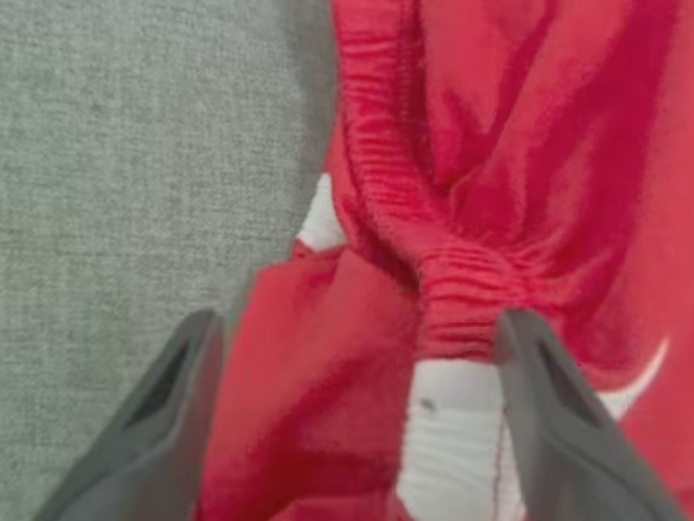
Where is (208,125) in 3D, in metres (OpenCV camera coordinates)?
(-0.030, -0.029, 0.156)

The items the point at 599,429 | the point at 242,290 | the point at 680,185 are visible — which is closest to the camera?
the point at 599,429

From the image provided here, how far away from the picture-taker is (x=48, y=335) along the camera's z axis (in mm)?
132

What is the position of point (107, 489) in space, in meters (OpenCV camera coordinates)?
(-0.026, 0.025, 0.074)

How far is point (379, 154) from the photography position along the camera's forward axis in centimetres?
15.1

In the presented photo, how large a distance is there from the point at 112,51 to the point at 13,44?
0.019m

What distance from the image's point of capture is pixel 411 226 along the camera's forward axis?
142 mm

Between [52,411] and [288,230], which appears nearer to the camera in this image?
[52,411]

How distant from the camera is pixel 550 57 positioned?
0.456ft

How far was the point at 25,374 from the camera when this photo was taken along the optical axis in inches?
5.07

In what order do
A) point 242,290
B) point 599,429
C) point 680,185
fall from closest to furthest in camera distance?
point 599,429, point 680,185, point 242,290

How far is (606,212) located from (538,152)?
0.018 metres

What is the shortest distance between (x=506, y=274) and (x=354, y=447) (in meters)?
0.043

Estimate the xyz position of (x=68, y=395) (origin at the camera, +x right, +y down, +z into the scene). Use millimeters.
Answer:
(-53, 26, 131)

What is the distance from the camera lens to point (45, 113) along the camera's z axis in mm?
142

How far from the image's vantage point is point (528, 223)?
138 millimetres

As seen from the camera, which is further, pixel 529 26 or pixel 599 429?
pixel 529 26

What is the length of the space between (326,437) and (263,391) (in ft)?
0.049

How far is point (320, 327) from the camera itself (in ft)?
0.452

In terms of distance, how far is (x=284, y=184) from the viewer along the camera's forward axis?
160 mm

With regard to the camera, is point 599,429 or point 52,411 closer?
point 599,429

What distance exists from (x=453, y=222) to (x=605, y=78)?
0.040m
